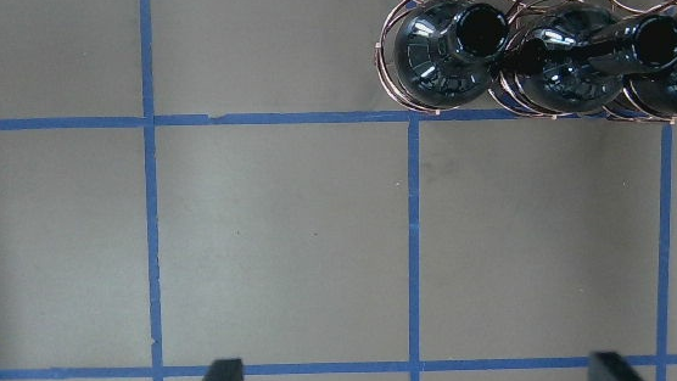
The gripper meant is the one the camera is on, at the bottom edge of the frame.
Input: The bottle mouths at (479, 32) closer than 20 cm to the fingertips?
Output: Yes
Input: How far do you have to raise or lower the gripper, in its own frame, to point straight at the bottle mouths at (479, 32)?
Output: Up by 10.9 cm
